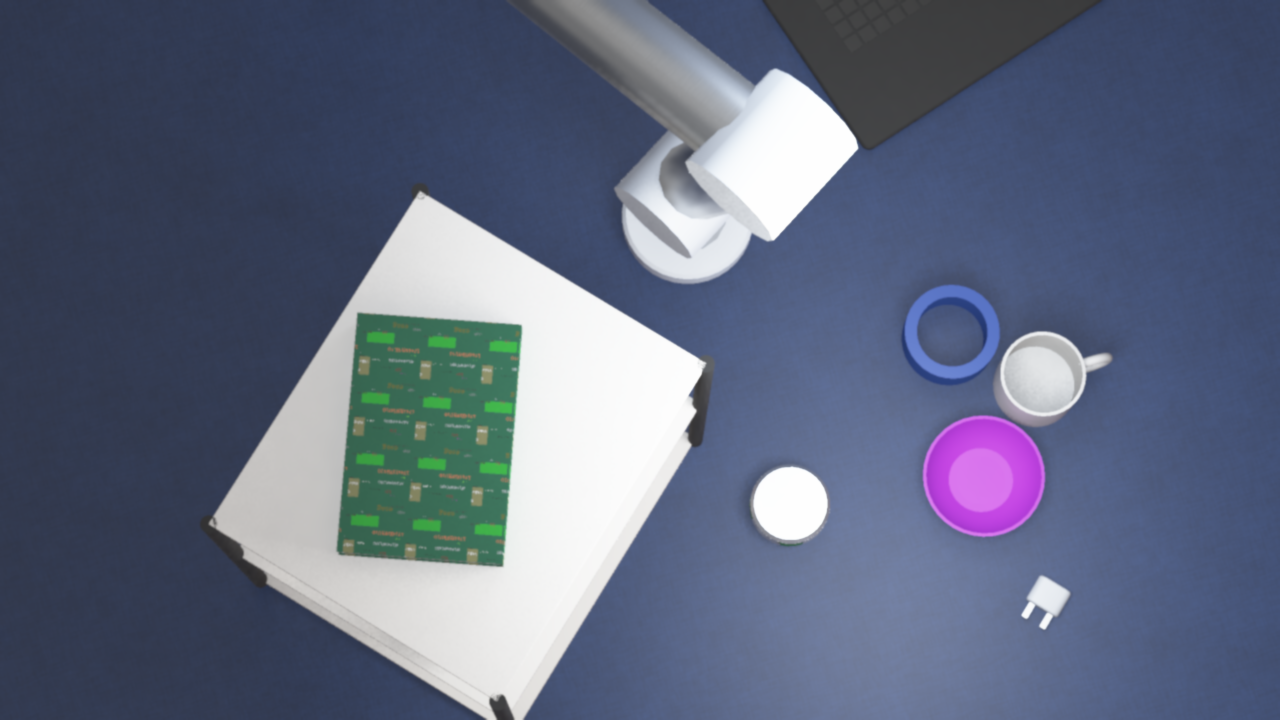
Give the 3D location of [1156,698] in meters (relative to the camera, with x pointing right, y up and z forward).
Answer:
(0.551, -0.361, 3.902)

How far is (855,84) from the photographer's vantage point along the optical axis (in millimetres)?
3998

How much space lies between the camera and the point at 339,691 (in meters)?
3.898

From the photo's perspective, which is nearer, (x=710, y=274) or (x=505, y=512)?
(x=505, y=512)

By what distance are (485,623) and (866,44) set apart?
92.8cm

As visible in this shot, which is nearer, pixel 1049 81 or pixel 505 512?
pixel 505 512

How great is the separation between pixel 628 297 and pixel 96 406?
58.7 cm

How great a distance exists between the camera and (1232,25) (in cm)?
402.3

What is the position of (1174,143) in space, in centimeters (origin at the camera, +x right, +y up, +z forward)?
(58.5, 23.7, 400.1)

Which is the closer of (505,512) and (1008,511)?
(505,512)

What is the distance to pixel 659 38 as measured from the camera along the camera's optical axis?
340.8 centimetres

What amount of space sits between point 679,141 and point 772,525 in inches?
17.18

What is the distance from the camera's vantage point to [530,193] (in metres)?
3.988

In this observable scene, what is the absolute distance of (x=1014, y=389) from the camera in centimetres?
395.2

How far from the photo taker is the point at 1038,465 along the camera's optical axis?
12.823ft

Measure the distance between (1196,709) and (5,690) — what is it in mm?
1270

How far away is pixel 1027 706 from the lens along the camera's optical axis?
12.794 feet

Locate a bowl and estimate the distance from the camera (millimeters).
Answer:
(983,476), 3936 millimeters

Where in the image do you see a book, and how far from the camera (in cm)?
(429, 439), 340.8 cm
